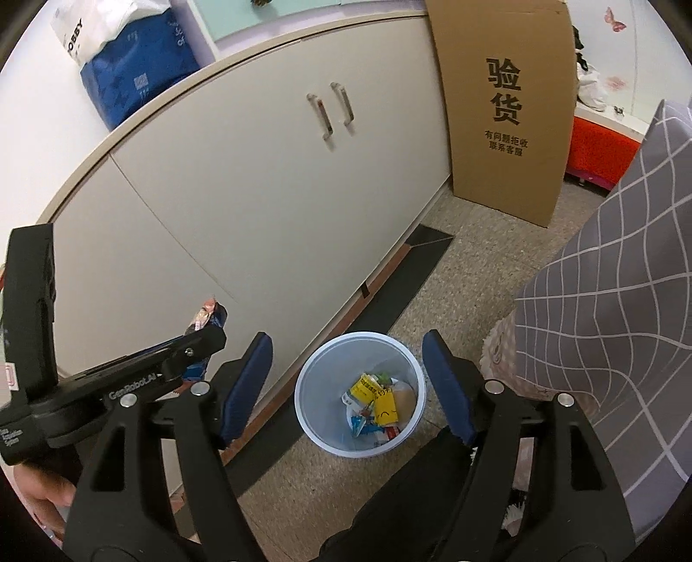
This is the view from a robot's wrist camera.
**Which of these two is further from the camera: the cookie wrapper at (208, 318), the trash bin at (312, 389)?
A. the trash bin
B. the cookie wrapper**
A

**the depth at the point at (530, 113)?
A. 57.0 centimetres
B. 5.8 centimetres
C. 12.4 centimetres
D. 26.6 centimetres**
A

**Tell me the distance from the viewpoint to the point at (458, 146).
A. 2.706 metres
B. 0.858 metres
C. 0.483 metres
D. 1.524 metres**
B

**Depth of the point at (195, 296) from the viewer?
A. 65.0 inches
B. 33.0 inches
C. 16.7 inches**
C

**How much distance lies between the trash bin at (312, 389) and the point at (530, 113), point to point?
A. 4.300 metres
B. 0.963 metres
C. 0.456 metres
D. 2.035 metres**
B

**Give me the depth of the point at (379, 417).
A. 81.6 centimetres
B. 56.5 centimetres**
B

